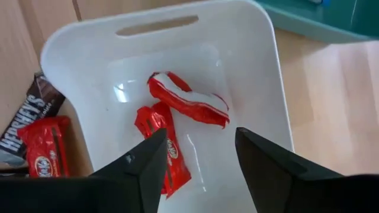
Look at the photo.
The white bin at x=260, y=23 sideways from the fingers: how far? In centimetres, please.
3.6 centimetres right
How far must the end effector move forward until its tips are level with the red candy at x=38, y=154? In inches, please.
around 1.4 inches
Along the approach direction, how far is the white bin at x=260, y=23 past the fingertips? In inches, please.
around 1.5 inches
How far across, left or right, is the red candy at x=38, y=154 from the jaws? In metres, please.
0.133 metres left
